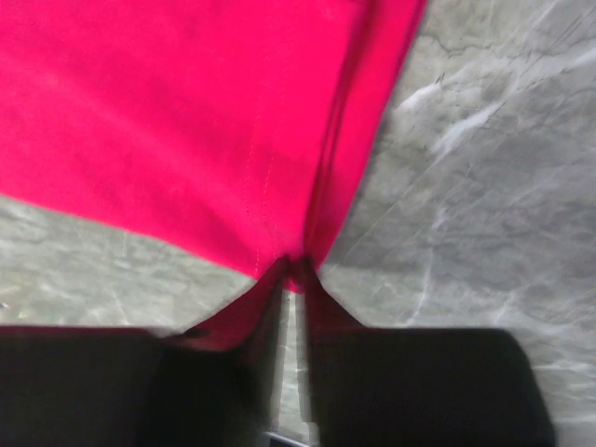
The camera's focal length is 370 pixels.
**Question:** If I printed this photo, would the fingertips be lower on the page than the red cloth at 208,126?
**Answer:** yes

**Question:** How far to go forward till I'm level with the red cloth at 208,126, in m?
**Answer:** roughly 0.019 m

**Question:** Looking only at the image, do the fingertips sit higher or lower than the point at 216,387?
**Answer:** higher

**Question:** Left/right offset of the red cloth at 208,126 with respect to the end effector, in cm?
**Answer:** left: 2.7 cm

